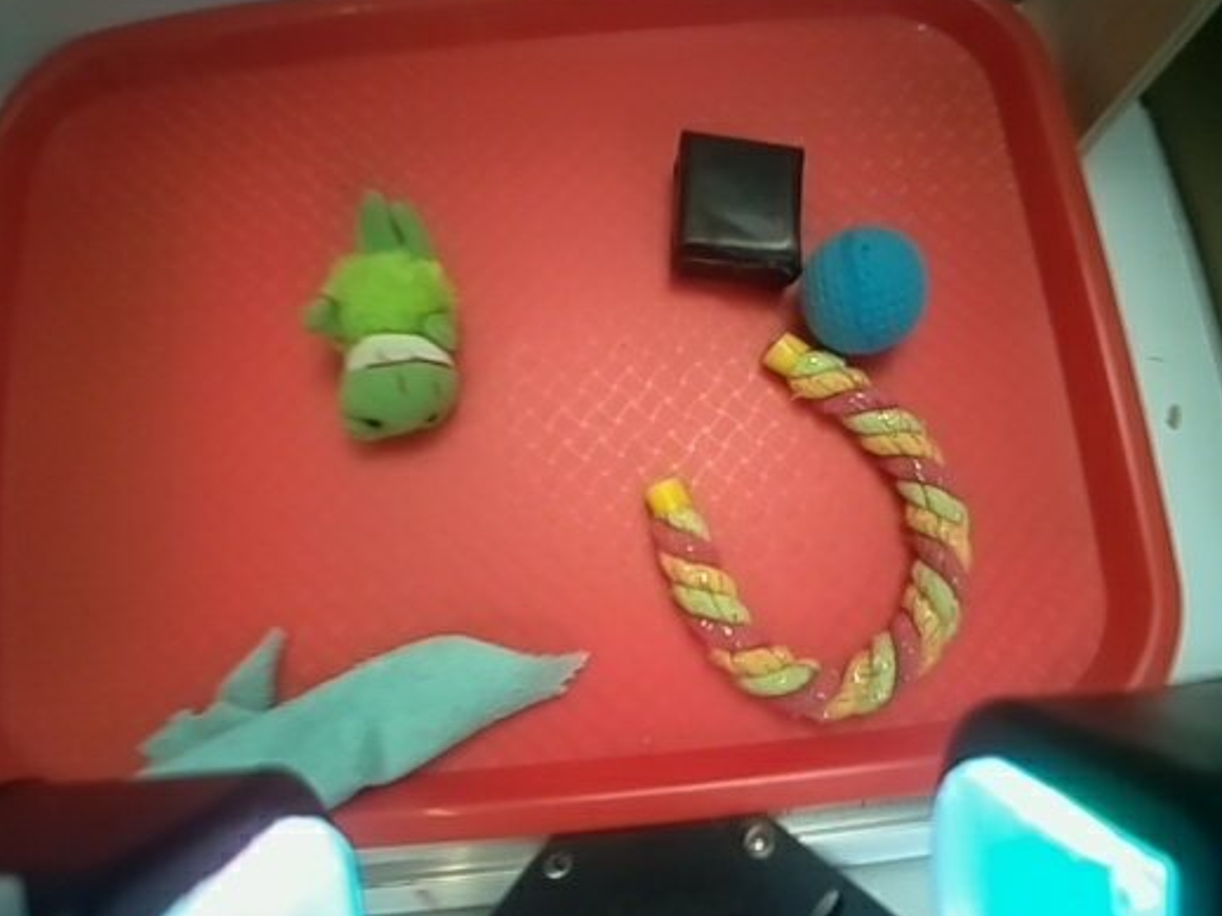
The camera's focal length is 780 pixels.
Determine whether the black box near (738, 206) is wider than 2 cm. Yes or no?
Yes.
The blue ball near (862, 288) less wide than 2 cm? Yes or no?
No.
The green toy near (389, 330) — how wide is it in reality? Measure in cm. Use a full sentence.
A gripper closing on the green toy near (389, 330) needs an opening of about 4.3 cm.
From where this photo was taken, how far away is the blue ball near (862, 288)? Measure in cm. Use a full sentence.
The image puts the blue ball near (862, 288) at a depth of 24.2 cm.
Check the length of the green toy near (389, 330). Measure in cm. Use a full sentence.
The overall length of the green toy near (389, 330) works out to 6.6 cm.
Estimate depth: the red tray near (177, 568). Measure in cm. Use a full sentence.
The depth of the red tray near (177, 568) is 25.2 cm.
